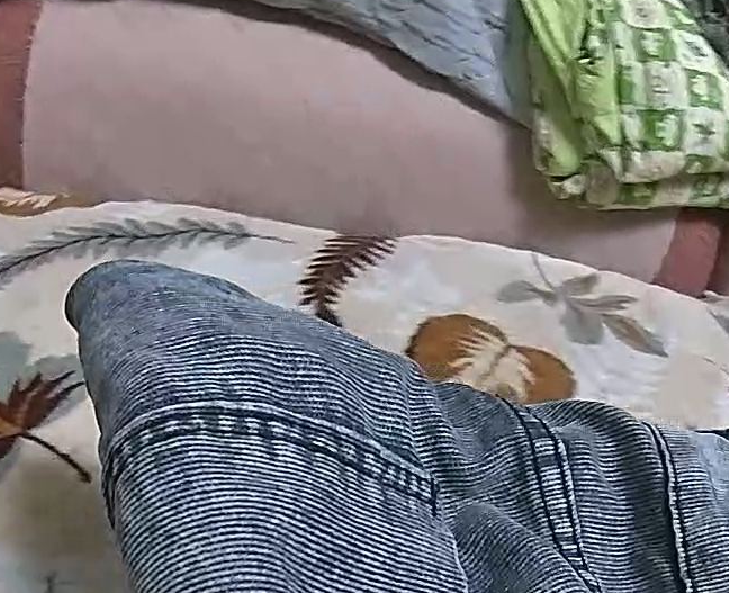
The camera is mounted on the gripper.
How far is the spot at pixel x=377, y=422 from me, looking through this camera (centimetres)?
Roughly 13.9 cm.
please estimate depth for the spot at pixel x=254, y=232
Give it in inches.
Roughly 21.2 in.
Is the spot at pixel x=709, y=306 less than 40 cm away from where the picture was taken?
No.
